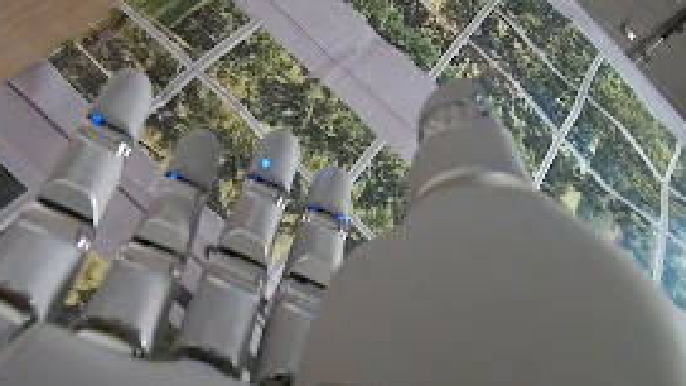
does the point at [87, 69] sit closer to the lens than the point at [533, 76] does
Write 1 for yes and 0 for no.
1

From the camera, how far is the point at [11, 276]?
The point at [11, 276] sits about 9.1 centimeters away.

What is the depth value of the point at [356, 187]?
62.9 centimeters from the camera.

